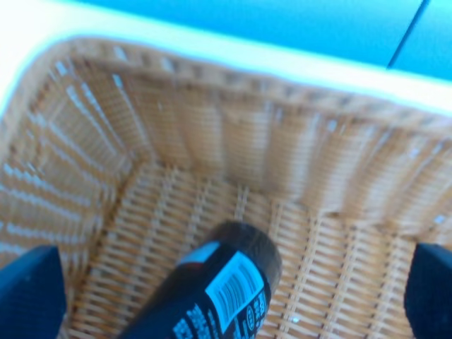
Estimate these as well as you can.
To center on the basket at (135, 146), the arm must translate left.
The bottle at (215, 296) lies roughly 2.4 in from the fingertips.
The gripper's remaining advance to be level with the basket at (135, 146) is 5.9 in.
